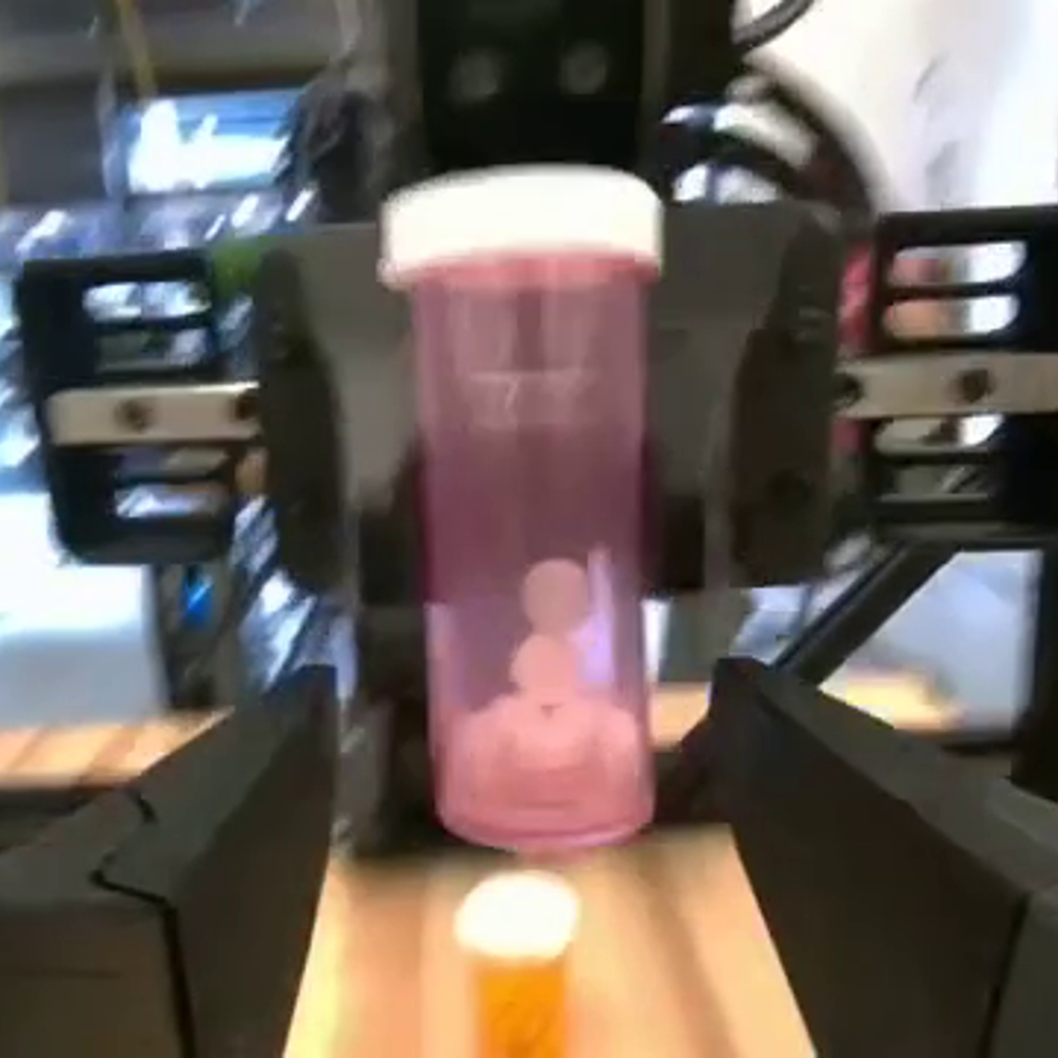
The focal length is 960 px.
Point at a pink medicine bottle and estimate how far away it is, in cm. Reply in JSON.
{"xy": [524, 251], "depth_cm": 8.6}
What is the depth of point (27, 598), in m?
3.614
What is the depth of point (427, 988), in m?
0.436
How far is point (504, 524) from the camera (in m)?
0.090
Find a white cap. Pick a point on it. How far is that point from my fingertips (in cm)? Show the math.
Where the fingertips would meet: pixel (521, 704), depth ≈ 11.0 cm
White cap: pixel (518, 915), depth ≈ 38.5 cm
Ahead = object depth - fingertip depth = 38.5 - 11.0 = 27.5 cm
Right of the fingertips ≈ 2.5 cm
Down from the fingertips ≈ 13.4 cm
Total distance = √(ahead² + right² + down²) = √(27.5² + 2.5² + 13.4²) = 30.7 cm
